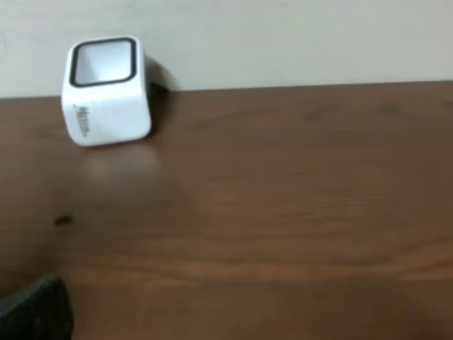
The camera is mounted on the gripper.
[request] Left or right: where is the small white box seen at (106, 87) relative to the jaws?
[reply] Left
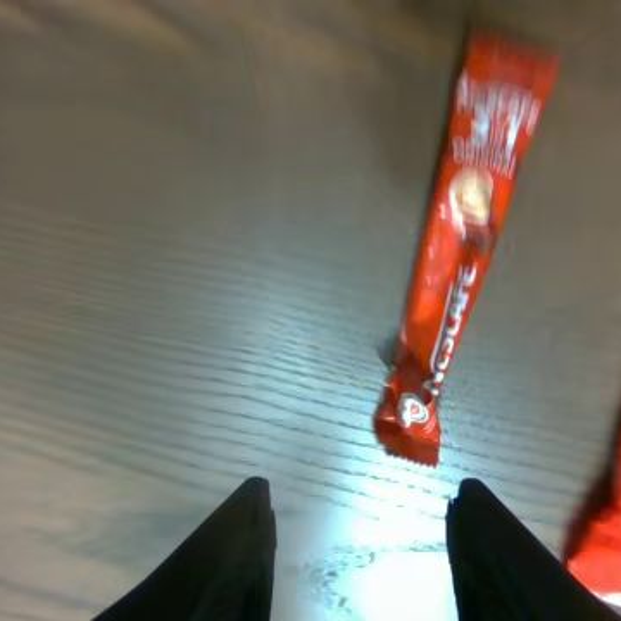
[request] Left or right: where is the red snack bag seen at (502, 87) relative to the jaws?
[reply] Right
